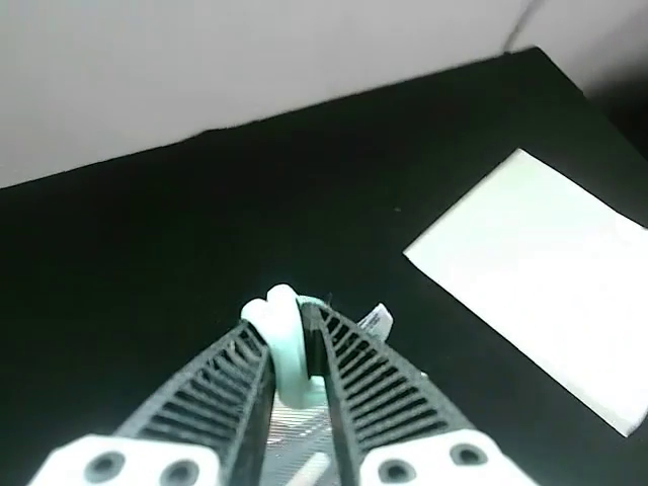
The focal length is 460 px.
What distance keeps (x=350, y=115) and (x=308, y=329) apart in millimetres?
460

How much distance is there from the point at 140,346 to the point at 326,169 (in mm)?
257

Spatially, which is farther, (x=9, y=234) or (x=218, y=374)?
(x=9, y=234)

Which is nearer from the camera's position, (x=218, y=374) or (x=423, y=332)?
(x=218, y=374)

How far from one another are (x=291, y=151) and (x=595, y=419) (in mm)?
393

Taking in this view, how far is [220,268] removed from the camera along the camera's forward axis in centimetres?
44.0

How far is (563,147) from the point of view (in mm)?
531

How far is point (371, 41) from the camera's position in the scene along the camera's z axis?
0.507 metres

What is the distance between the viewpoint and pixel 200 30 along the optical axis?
1.378 ft

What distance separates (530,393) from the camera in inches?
15.25

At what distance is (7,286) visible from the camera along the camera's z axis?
436mm

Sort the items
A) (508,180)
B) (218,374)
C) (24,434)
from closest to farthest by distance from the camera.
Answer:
1. (218,374)
2. (24,434)
3. (508,180)

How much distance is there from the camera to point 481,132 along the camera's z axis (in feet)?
1.772

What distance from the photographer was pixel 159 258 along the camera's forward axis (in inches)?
17.67

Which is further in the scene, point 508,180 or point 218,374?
point 508,180

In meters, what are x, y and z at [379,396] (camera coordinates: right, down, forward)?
(0.009, 0.031, 0.093)

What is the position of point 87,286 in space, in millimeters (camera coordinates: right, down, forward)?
(-236, 41, 436)

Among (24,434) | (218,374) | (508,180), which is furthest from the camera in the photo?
(508,180)

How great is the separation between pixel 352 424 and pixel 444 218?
0.416 m

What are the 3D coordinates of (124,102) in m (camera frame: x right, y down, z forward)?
(-0.210, -0.139, 0.455)

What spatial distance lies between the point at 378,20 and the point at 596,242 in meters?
0.325

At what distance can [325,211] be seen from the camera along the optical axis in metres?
0.475

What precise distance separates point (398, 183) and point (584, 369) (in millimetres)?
249
